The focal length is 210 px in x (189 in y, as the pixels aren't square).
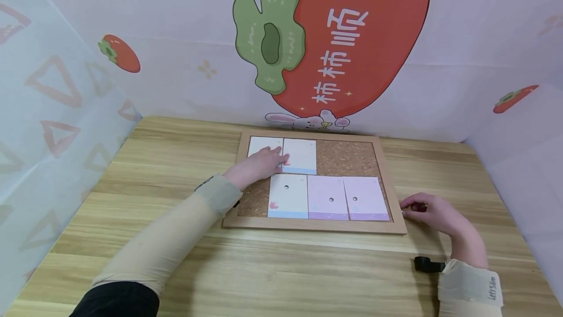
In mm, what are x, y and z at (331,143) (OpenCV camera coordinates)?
(127, -47, 588)

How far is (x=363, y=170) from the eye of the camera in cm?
54.0

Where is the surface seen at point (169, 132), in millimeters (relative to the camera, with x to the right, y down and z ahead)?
(-336, -83, 592)

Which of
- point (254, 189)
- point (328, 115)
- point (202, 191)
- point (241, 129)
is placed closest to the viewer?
point (202, 191)

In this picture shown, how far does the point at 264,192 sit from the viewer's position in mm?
489

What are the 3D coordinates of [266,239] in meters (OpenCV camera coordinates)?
(-0.043, 0.189, 0.434)

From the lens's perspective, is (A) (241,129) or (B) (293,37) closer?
(B) (293,37)

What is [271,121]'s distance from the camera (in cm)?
58.0

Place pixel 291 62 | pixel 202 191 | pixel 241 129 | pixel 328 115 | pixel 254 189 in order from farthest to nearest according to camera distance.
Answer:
pixel 241 129 > pixel 328 115 > pixel 254 189 > pixel 291 62 > pixel 202 191

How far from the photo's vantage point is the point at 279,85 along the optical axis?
18.63 inches

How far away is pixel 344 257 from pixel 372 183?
0.206 metres

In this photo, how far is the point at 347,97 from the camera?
48.9 centimetres

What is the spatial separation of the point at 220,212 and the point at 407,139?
0.583m

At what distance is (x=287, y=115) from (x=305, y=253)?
0.369 meters

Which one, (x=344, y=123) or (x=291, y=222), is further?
(x=344, y=123)

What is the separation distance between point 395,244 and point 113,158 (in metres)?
0.716

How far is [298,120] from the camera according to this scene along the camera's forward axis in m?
0.570

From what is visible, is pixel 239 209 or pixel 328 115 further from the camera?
pixel 328 115

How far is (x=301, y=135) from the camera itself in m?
0.607

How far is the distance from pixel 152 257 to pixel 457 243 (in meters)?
0.505

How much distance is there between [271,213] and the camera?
45.9 centimetres

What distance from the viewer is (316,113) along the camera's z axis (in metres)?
0.537

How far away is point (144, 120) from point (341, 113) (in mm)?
567
